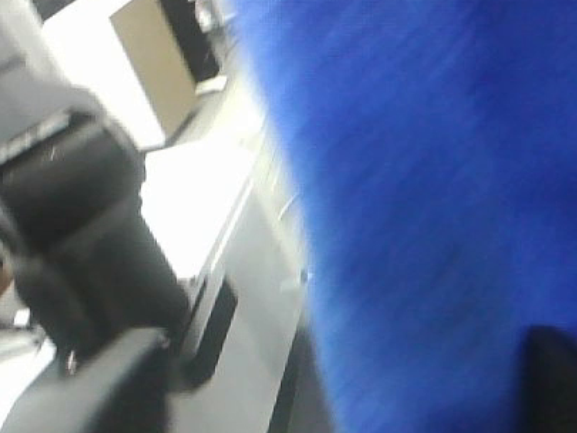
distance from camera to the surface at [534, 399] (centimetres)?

10.9

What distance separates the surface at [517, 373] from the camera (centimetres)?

10.5

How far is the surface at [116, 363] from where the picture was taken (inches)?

4.1

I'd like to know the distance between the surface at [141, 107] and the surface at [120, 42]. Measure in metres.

0.265

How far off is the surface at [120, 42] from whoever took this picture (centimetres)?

279.5

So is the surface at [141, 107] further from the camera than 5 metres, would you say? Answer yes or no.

No.

